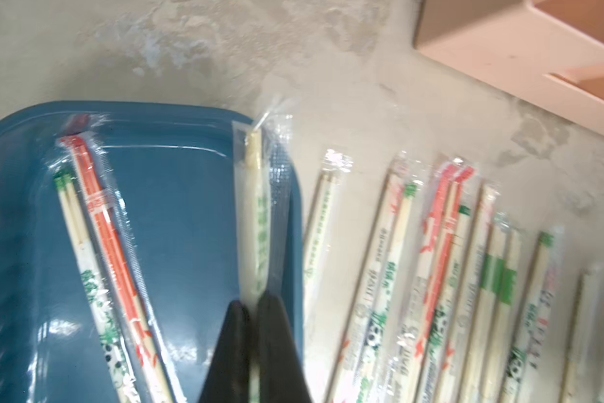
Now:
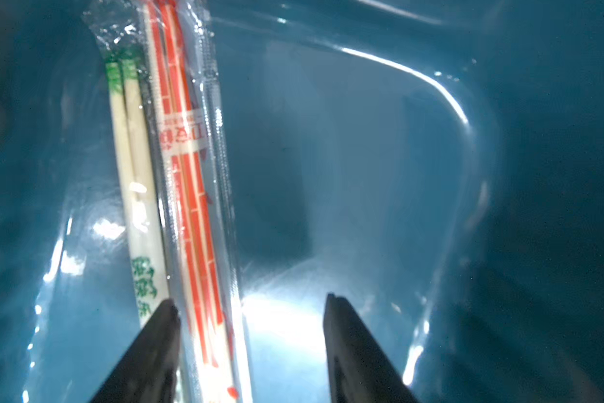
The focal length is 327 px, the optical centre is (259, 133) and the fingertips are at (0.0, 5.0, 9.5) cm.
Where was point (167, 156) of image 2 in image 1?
[92, 215]
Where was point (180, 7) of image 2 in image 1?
[90, 146]
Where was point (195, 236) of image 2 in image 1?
[113, 251]
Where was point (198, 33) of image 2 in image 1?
[99, 154]
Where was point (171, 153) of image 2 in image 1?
[94, 213]
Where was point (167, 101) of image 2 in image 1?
[88, 188]
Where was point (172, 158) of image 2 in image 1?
[95, 215]
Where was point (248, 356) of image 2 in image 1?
[152, 317]
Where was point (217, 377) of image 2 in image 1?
[138, 326]
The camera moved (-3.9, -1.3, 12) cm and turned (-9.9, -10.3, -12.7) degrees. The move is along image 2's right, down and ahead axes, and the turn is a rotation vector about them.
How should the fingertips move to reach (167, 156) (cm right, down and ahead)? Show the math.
Same point in image 1: (92, 215)
Lens distortion: small, but non-square pixels can throw off triangulation
Depth by eye ≈ 9.8 cm
Right of the camera = (x - centre x) · depth / focal length = (167 - 259) · 9.8 / 327 = -2.8 cm
Down from the camera = (y - centre y) · depth / focal length = (156 - 133) · 9.8 / 327 = 0.7 cm
From the fingertips = (right, down, depth) - fingertips = (-2.8, 0.7, 9.8) - (0.0, 5.0, 9.5) = (-2.8, -4.3, 0.3) cm
Would closing now pinch that exact spot? no
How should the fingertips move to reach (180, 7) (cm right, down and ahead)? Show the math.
Same point in image 1: (90, 146)
Lens distortion: small, but non-square pixels can throw off triangulation
Depth by eye ≈ 9.3 cm
Right of the camera ≈ -2.2 cm
Down from the camera ≈ -3.3 cm
From the fingertips = (right, down, depth) - fingertips = (-2.2, -3.3, 9.3) - (0.0, 5.0, 9.5) = (-2.2, -8.3, -0.2) cm
Would closing now pinch that exact spot? no
